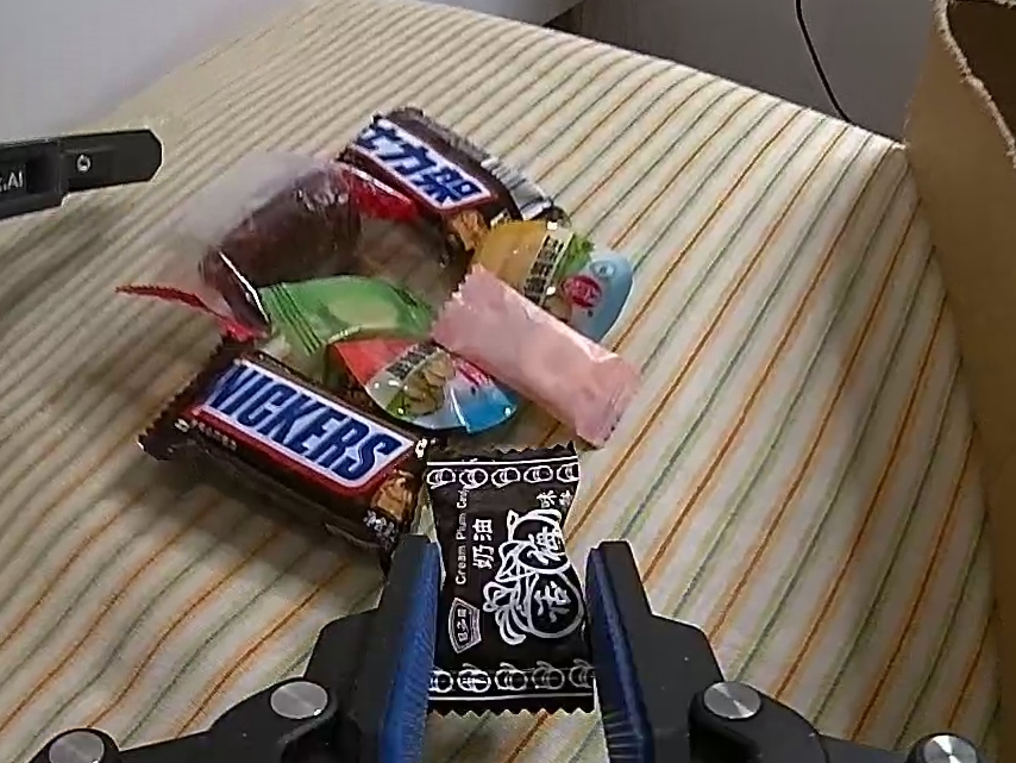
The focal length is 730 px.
For the quickest grab of the cardboard box seen at [1014, 289], should the gripper parked at the right or left edge of the picture be used? Return JSON. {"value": "right"}
If this image were split down the middle into two tiles, which tile would hold the part of the cardboard box seen at [1014, 289], left or right? Return JSON. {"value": "right"}
Is the claim 'the black plum candy packet seen at [506, 566] is nearer the camera than the pink wrapper' true? Return JSON. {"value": "yes"}
Suppose a depth-based mist overlay is applied to the picture. Which of the black plum candy packet seen at [506, 566] or the pink wrapper would be hidden less by the mist? Return JSON. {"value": "the black plum candy packet"}
